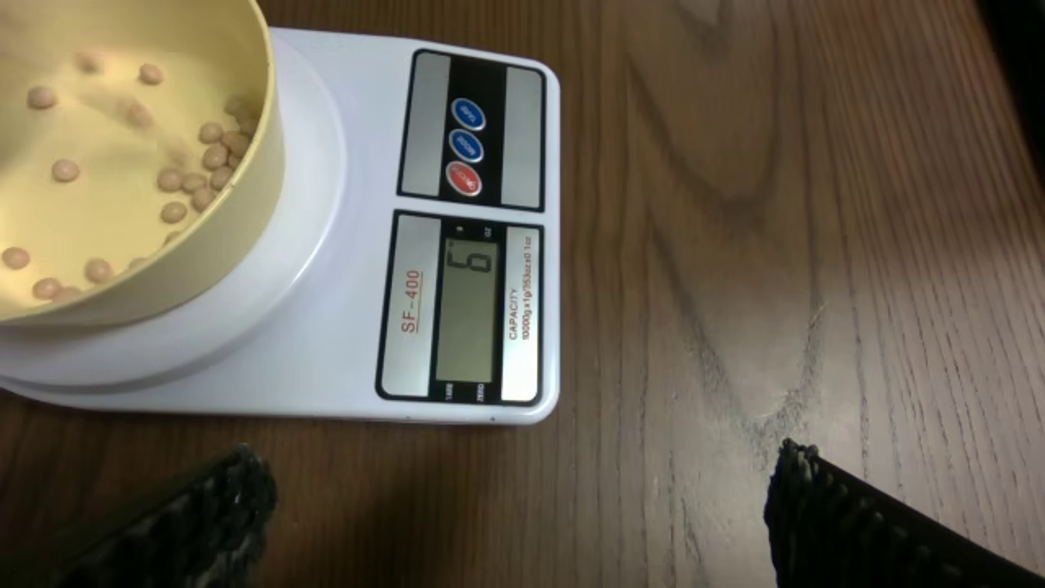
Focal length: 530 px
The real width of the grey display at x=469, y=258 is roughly 0.8in.
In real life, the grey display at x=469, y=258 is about 2.0in long.
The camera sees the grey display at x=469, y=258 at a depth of 7.6in.
